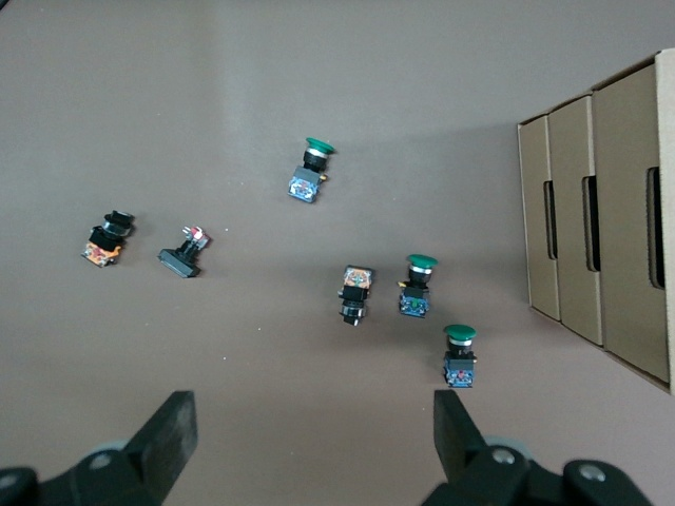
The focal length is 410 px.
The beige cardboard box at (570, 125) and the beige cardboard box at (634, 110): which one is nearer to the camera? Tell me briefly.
It's the beige cardboard box at (634, 110).
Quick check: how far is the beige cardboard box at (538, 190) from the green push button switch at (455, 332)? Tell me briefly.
approx 0.206 m
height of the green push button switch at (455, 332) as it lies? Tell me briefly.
Its top is 0.029 m up.
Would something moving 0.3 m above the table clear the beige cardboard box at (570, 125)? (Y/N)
Y
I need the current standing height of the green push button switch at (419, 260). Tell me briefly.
It stands 0.027 m high.
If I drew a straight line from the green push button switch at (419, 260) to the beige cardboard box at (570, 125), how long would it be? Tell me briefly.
About 0.225 m apart.
